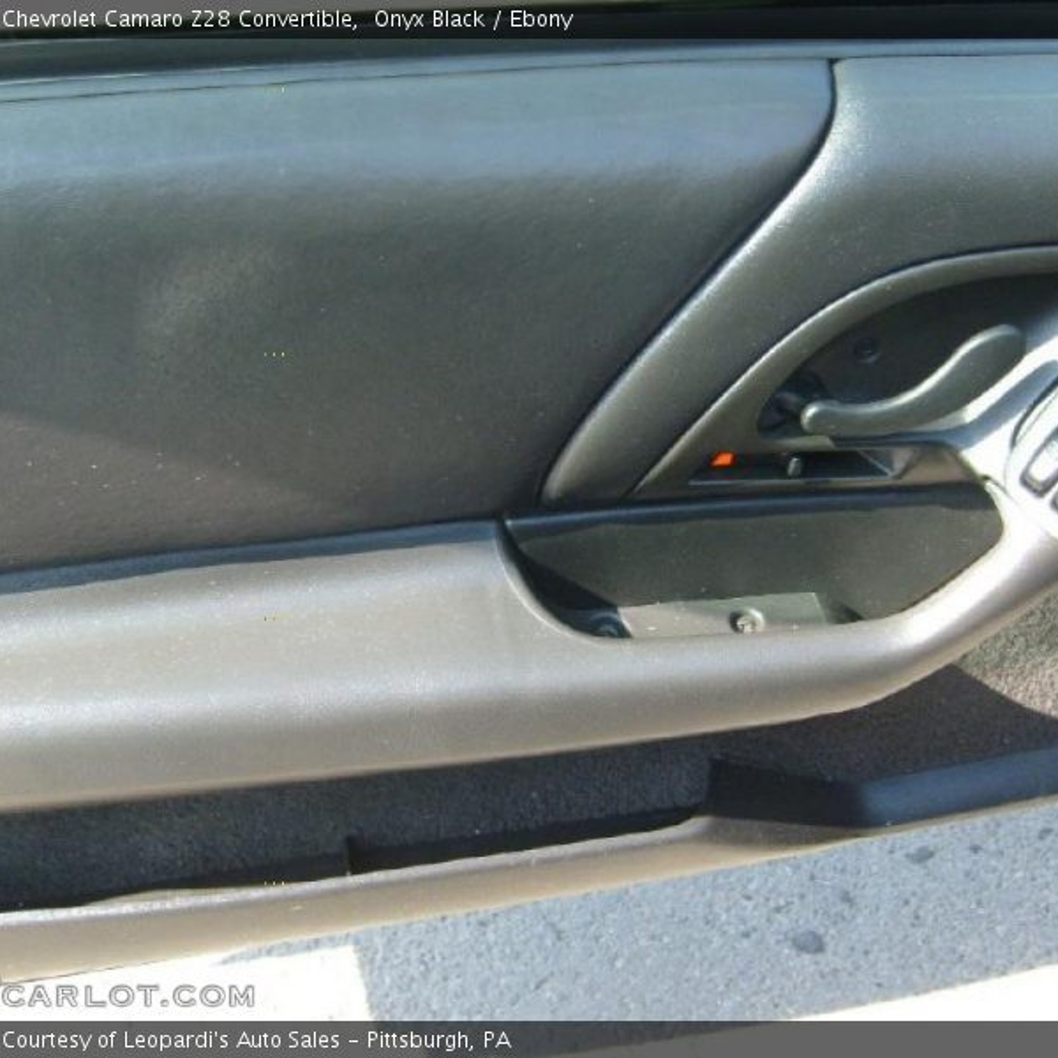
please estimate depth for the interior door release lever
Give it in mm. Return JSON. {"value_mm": 1079}
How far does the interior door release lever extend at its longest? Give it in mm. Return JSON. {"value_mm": 110}
